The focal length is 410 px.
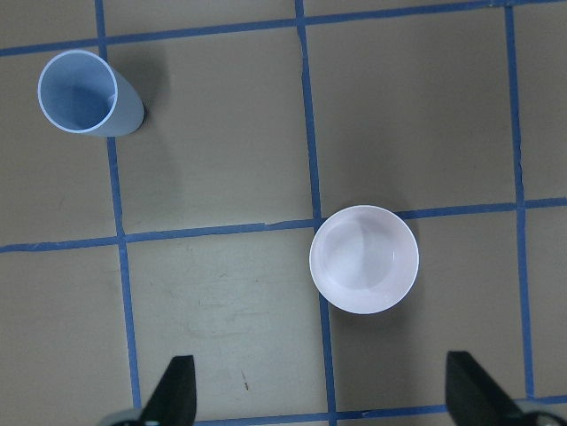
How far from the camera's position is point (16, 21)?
495mm

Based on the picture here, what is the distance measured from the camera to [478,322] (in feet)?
1.62

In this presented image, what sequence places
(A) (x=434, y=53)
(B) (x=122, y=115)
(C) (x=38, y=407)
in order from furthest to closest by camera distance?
(C) (x=38, y=407)
(A) (x=434, y=53)
(B) (x=122, y=115)

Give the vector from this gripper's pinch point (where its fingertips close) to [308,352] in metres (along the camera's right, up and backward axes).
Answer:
(0.016, -0.111, -0.342)

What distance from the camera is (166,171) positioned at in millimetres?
497

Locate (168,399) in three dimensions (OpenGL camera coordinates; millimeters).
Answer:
(-33, -52, -116)

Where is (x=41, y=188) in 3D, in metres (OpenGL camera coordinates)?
(-0.300, 0.032, -0.503)

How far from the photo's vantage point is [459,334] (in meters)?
0.49

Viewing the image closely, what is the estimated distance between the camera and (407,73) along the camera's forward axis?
48.3 centimetres

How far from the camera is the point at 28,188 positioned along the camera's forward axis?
503mm

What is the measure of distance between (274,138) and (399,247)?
7.62 inches

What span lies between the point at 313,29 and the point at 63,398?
1.794 feet

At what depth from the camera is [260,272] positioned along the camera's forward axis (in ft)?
1.64

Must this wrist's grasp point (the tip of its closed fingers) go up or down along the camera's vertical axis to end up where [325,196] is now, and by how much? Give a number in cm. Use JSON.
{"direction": "up", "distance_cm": 7.9}

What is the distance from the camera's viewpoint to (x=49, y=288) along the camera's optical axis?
508 mm

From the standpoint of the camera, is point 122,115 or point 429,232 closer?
point 122,115

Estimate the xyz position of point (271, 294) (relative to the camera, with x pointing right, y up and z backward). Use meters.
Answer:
(-0.017, -0.097, -0.500)

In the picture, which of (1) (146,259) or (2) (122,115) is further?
(1) (146,259)

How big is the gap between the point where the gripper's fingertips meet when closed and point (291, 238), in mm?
337

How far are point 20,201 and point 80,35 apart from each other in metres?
0.21

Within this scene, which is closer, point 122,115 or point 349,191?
point 122,115

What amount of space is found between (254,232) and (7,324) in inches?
13.03

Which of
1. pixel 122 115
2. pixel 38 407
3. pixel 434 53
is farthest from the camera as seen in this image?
pixel 38 407

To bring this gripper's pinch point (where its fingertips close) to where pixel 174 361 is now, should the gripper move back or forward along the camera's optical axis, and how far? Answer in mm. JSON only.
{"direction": "back", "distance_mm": 22}

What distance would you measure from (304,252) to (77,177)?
0.29m

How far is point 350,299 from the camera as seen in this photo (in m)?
0.48

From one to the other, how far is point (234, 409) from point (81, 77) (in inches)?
16.60
